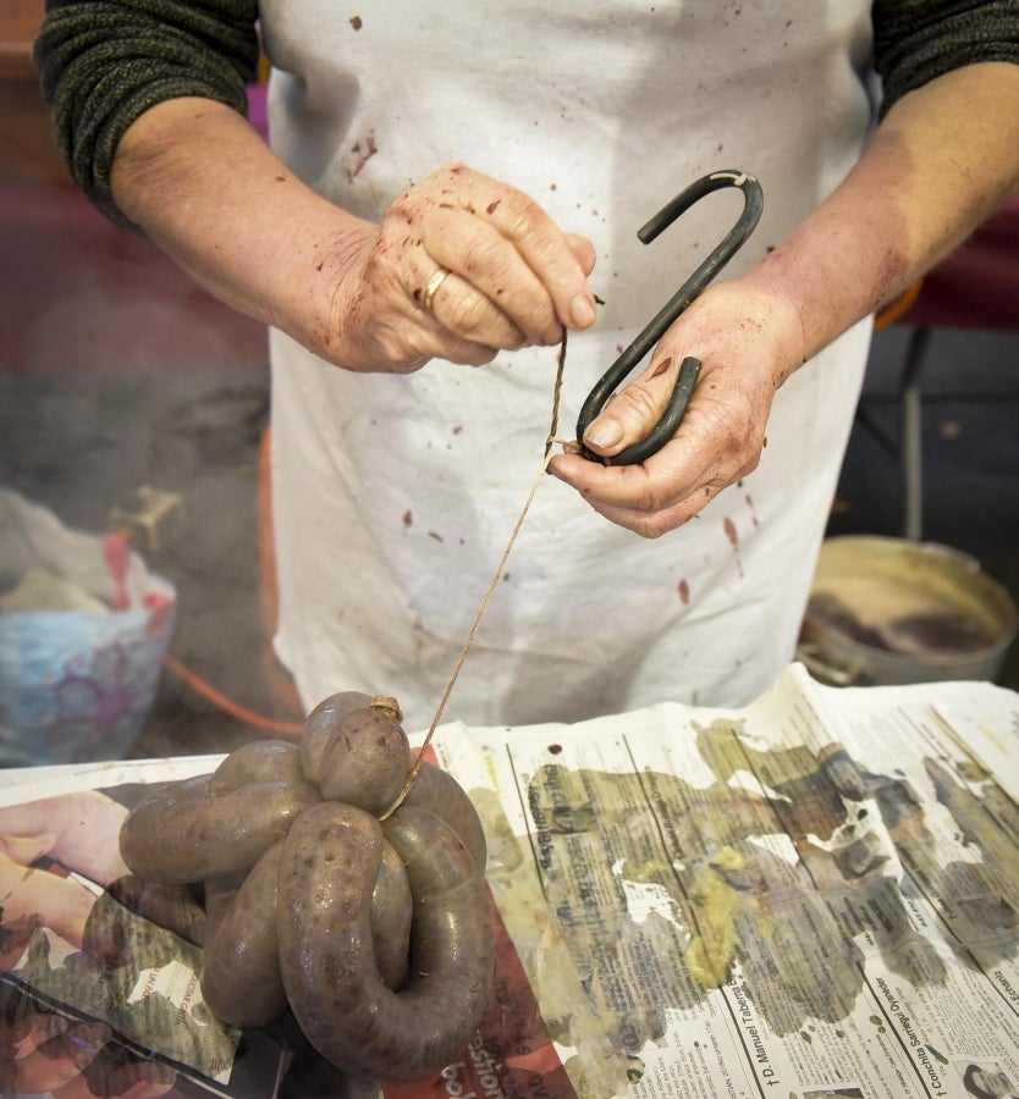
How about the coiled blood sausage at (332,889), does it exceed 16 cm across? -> Yes
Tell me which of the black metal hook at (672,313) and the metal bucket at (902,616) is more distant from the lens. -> The metal bucket
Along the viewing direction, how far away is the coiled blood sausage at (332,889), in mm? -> 908 mm
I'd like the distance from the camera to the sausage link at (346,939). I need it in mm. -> 903 mm
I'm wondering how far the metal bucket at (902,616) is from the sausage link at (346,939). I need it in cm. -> 127.9 cm
